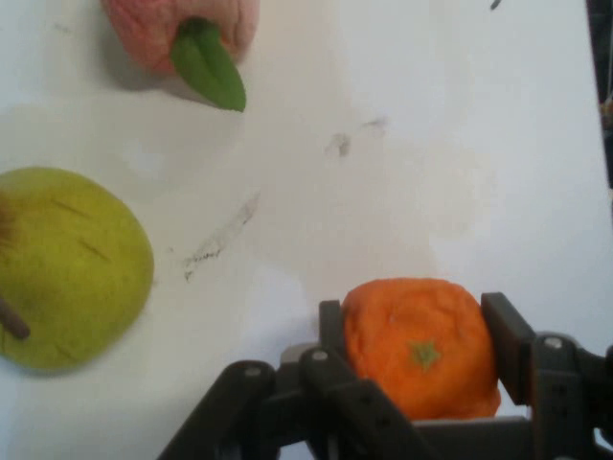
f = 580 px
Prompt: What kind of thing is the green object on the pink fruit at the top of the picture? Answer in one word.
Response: Leaf

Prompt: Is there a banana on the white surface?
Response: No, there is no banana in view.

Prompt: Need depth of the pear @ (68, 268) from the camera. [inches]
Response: 7.6

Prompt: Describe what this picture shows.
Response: A black robot gripper is around an orange tangerine on a scuffed white surface, with a yellow-green fruit and a pink fruit nearby.

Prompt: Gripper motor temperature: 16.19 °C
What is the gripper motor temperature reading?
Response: 16.19 °C

